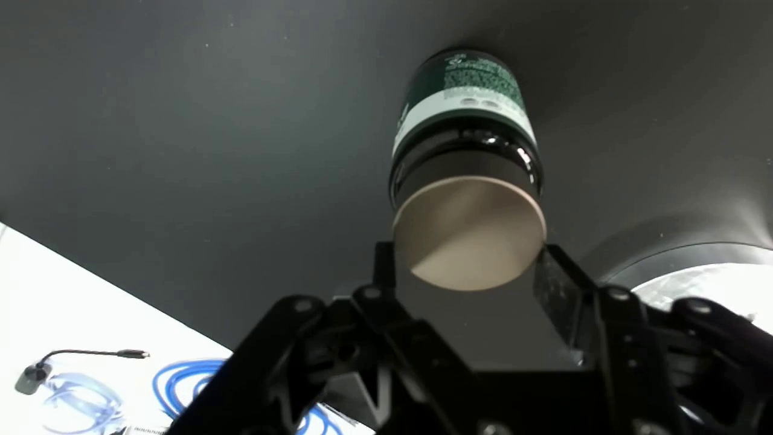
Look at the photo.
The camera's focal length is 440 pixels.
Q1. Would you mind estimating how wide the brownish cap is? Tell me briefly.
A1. The brownish cap has a width of 5.2 centimetres.

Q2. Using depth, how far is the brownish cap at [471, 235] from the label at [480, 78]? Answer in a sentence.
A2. As the crow flies, the brownish cap to the label is 7.8 centimetres.

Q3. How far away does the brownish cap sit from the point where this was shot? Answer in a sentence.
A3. The brownish cap has a depth from the camera of 15.8 centimetres.

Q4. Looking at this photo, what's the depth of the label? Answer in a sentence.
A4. The z-distance from the camera to the label is 19.6 centimetres.

